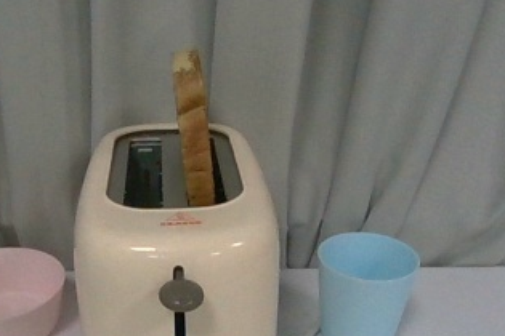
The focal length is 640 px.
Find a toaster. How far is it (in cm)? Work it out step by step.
Location: (177, 279)
Edges: (76, 284), (276, 284)
Apparent size = 276 - 76 = 200 px
Physical size ≈ 11.8 cm
Depth = focal length × physical size / apparent size = 640 × 11.8 / 200 = 37.8 cm
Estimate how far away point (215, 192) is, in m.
0.441
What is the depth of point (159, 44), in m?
0.486
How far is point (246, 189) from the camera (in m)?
0.404
